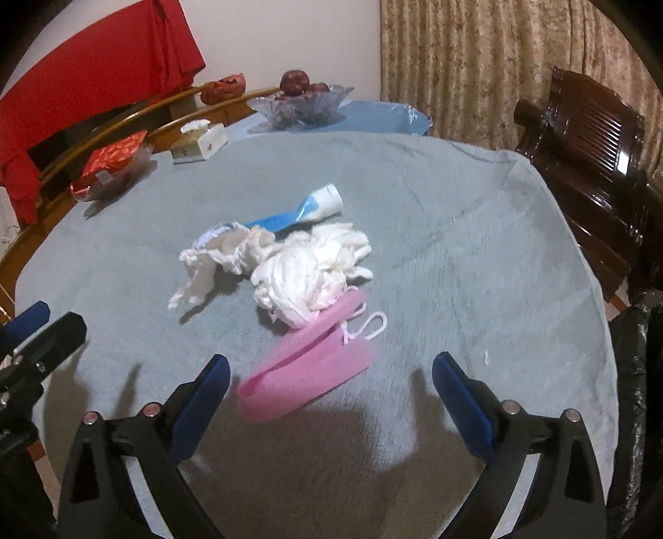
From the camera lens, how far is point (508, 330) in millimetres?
140

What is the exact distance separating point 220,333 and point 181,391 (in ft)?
0.299

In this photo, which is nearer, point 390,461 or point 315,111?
point 390,461

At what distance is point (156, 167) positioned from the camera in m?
0.506

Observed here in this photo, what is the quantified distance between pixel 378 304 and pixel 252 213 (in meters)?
0.177

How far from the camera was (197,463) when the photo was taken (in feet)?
0.335

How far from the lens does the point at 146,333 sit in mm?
166

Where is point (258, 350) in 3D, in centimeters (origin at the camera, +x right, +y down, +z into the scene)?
(-4.6, 4.3, 15.2)

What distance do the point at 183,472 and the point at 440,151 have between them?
450 millimetres

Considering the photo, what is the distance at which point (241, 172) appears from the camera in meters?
0.355

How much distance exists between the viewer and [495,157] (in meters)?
0.300

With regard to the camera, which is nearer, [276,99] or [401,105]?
[276,99]

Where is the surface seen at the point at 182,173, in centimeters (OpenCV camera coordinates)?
(-30.1, -22.0, 41.6)

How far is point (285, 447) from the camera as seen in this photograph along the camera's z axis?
0.364ft

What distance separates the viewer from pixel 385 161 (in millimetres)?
314

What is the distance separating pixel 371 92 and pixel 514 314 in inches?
98.33

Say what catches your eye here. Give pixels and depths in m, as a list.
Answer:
- blue tube (307, 209): 0.215 m
- round table (477, 256): 0.188 m
- pink mask (307, 373): 0.127 m

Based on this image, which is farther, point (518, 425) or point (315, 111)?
point (315, 111)
